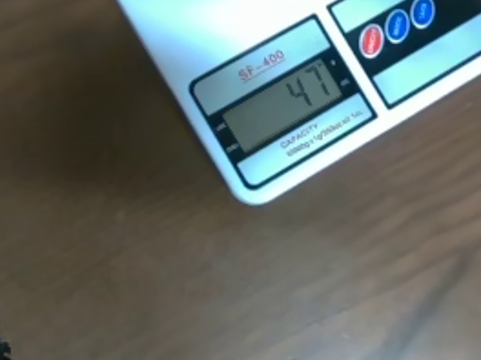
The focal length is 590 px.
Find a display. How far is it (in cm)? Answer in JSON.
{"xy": [307, 91], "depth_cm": 26.9}
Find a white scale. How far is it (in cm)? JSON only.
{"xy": [310, 42], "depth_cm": 27.1}
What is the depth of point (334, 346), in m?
0.266
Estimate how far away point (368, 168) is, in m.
0.283
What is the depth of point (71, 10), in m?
0.290
